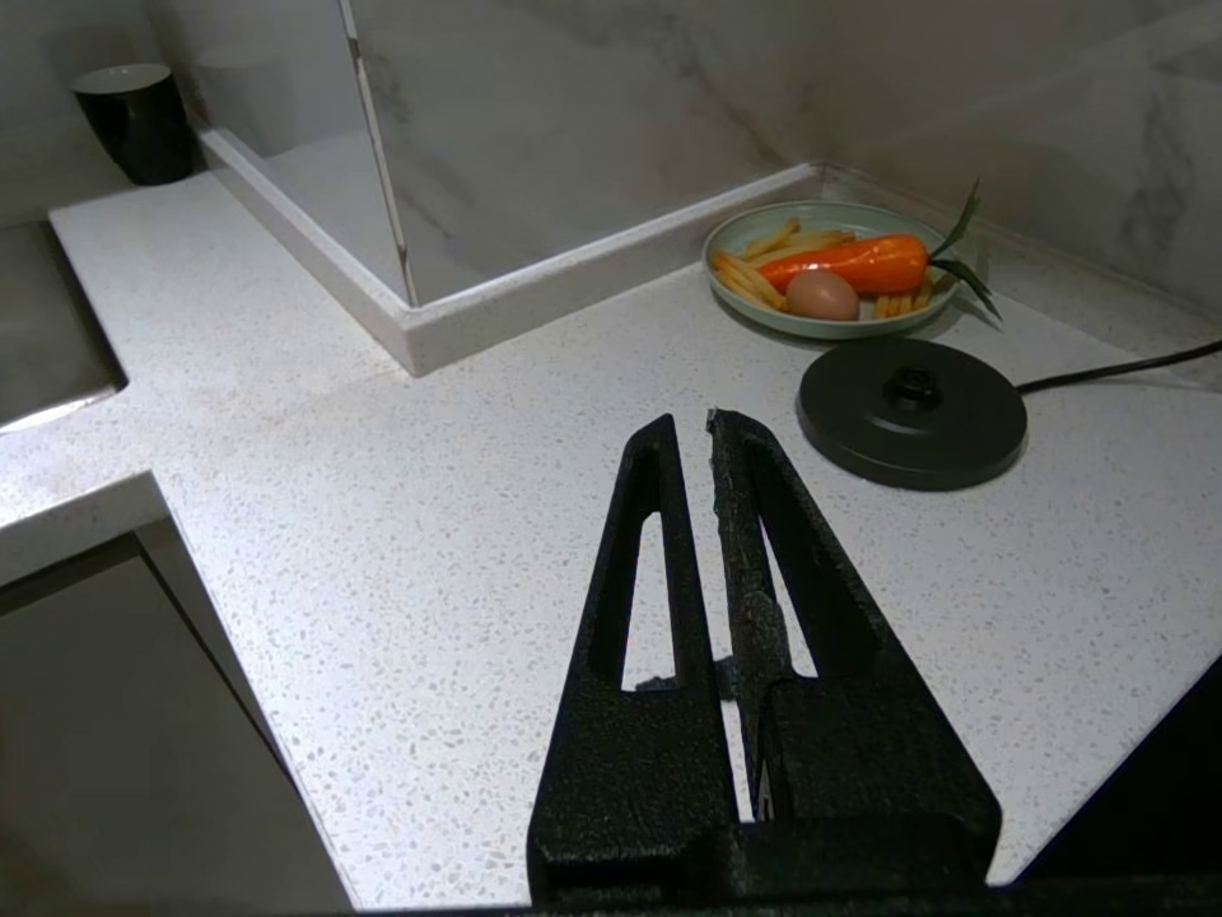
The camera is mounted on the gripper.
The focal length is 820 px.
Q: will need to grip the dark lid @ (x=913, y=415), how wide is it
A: I'd say 13.6 cm.
